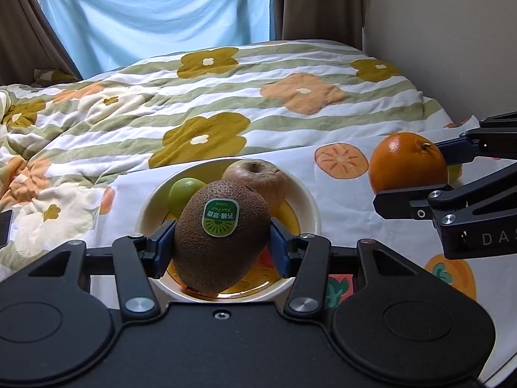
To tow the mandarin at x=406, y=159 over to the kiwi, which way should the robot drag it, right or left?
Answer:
left
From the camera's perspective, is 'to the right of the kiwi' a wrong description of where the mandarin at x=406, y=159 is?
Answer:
no
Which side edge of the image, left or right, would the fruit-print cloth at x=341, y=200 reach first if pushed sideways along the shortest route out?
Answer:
right
